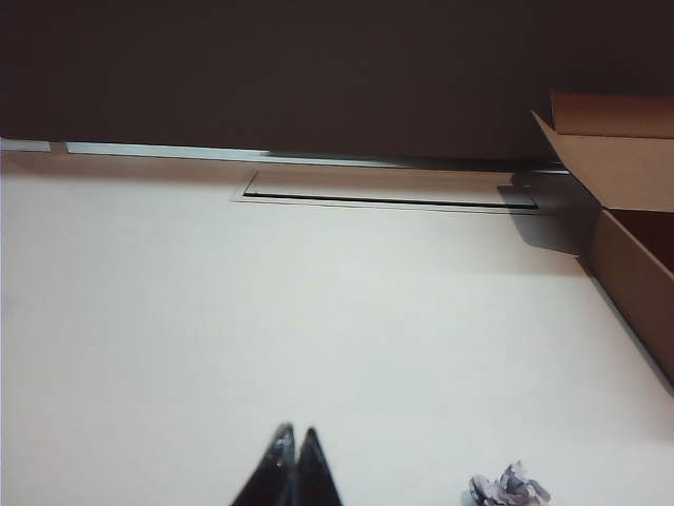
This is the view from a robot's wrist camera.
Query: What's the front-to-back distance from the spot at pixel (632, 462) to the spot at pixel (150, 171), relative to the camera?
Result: Roughly 416 mm.
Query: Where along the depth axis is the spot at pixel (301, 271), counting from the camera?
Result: About 456 mm from the camera.
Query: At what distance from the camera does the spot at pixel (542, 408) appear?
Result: That's 311 mm.
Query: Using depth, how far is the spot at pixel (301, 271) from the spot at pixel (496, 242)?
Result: About 215 mm.
